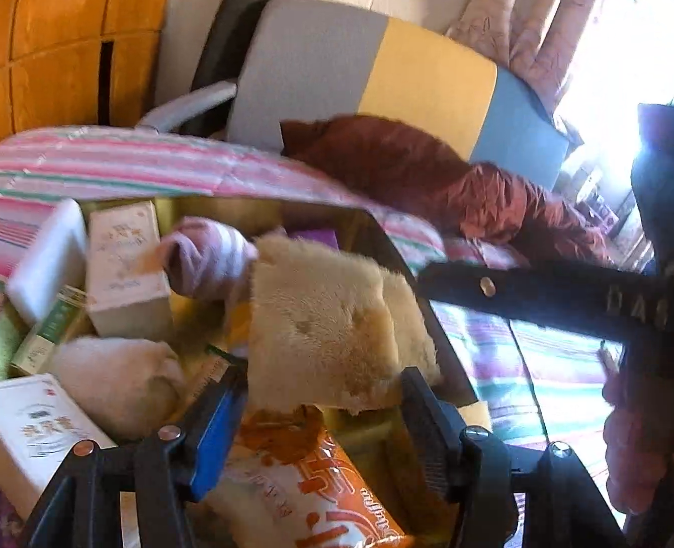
What's the camera's distance to the cream fleece cloth located at column 324, row 320? Round it. -> 0.12 m
Depth reading at the surface at column 186, row 346? Round it. -> 0.18 m
What depth does the camera see the surface at column 175, row 288 at? Round it. -> 0.17 m
Calculate the distance from the surface at column 467, row 433 to the cream fleece cloth located at column 324, row 320. Round it. -> 0.06 m
Distance from camera: which is greater, the surface at column 403, row 300 or the surface at column 467, row 433? -> the surface at column 403, row 300
Does the surface at column 90, row 110 appear closer to the camera than the surface at column 544, row 425 in this picture? Yes or no? -> no
Estimate the camera's range to the surface at column 84, row 398. Round it. -> 0.10 m
